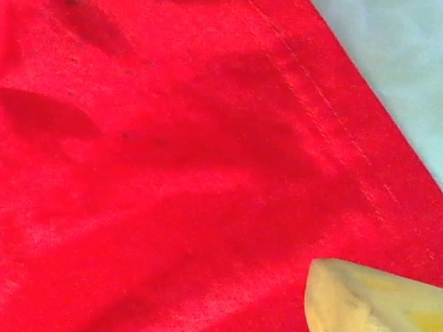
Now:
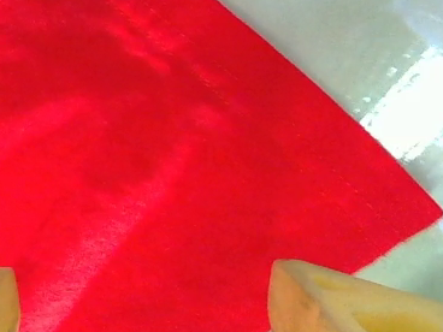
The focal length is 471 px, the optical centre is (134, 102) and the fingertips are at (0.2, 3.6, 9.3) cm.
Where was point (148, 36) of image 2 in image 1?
[327, 141]
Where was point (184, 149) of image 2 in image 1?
[328, 246]
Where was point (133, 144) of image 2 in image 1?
[282, 228]
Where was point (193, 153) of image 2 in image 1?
[335, 251]
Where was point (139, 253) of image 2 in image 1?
[251, 323]
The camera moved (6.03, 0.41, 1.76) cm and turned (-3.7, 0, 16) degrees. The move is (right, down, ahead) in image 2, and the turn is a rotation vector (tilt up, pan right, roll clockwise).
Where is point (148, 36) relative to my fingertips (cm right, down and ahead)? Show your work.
Same point in image 1: (327, 141)
Lens distortion: small
With the camera's turn undone = (327, 141) rotated by (3.7, 0, -16) degrees = (326, 56)
Parallax in x = 326 - 148 = 178 px
Pixels from centre = 326 - 134 = 192 px
Depth = (focal length * move right - pixels from centre * move ahead) / parallax = (471 * 6.03 - 192 * 1.76) / 178 = (2840.13 - 337.92) / 178 = 2502.21 / 178 = 14.1 cm
Right of the camera = (x - centre x) * depth / focal length = (148 - 134) * 14.1 / 471 = 0.4 cm
Down from the camera = (y - centre y) * depth / focal length = (36 - 102) * 14.1 / 471 = -2.0 cm
From the fingertips = (right, down, depth) - fingertips = (0.4, -2.0, 14.1) - (0.2, 3.6, 9.3) = (0.2, -5.6, 4.8) cm
Between the fingers? no
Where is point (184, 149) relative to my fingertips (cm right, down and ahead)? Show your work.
Same point in image 1: (328, 246)
Lens distortion: small
With the camera's turn undone = (328, 246) rotated by (3.7, 0, -16) degrees = (353, 156)
Parallax in x = 353 - 184 = 169 px
Pixels from centre = 353 - 134 = 219 px
Depth = (focal length * move right - pixels from centre * move ahead) / parallax = (471 * 6.03 - 219 * 1.76) / 169 = (2840.13 - 385.44) / 169 = 2454.69 / 169 = 14.5 cm
Right of the camera = (x - centre x) * depth / focal length = (184 - 134) * 14.5 / 471 = 1.5 cm
Down from the camera = (y - centre y) * depth / focal length = (149 - 102) * 14.5 / 471 = 1.4 cm
From the fingertips = (right, down, depth) - fingertips = (1.5, 1.4, 14.5) - (0.2, 3.6, 9.3) = (1.3, -2.2, 5.2) cm
Between the fingers? no
